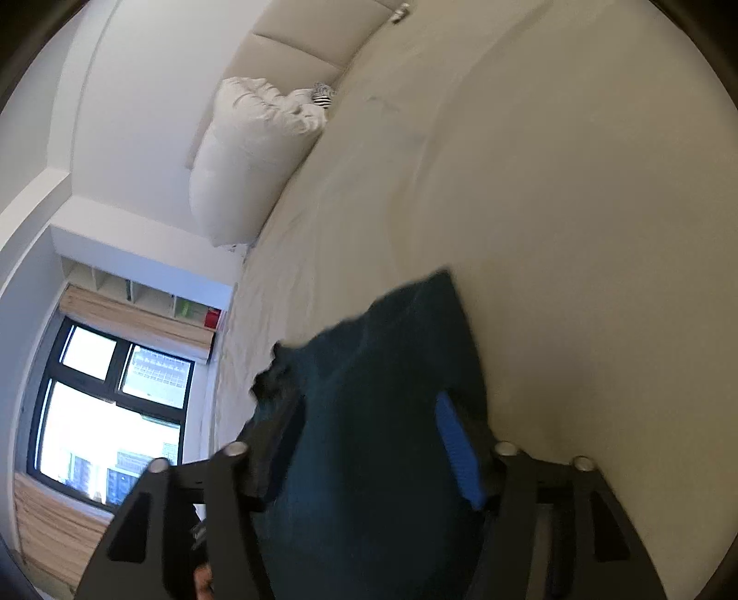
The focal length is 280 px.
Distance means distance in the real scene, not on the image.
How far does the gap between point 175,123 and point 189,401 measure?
89.66 inches

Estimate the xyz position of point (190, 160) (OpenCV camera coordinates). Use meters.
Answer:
(-1.236, -1.109, 1.456)

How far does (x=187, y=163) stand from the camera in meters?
1.466

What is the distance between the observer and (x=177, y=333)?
2.150m

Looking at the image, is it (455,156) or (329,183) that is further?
(329,183)

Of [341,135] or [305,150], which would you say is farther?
[305,150]

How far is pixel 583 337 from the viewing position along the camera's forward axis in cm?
7.8

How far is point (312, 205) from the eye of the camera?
473mm

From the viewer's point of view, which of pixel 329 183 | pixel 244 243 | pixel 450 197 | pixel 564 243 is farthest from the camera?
pixel 244 243

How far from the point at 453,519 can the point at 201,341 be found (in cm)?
267.2

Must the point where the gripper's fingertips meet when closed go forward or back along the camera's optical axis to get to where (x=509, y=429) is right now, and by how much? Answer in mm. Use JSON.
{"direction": "back", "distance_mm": 36}

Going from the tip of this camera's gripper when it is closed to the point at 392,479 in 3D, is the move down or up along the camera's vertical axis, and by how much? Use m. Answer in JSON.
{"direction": "down", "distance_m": 0.043}

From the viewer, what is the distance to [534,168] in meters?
0.110

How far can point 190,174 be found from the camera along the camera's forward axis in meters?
1.541

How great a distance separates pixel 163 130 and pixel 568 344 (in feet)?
7.437

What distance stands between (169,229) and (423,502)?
2.461 m

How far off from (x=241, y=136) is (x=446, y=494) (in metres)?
1.039

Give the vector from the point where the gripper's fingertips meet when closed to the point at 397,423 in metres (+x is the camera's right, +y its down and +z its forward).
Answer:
(0.014, 0.016, 0.005)

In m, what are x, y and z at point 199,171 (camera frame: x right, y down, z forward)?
(-0.664, -0.587, 0.862)

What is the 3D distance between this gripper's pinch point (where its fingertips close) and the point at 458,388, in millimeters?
41

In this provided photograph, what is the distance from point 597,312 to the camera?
0.246 ft

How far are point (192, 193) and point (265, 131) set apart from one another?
1.471ft

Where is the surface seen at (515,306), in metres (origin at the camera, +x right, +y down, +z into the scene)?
(0.063, -0.005, 0.108)

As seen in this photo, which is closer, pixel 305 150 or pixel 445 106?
pixel 445 106

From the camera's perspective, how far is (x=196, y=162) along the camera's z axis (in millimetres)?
882

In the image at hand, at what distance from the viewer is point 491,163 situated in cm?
13.7

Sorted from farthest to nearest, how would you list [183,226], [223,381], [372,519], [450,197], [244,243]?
[183,226] → [244,243] → [223,381] → [450,197] → [372,519]
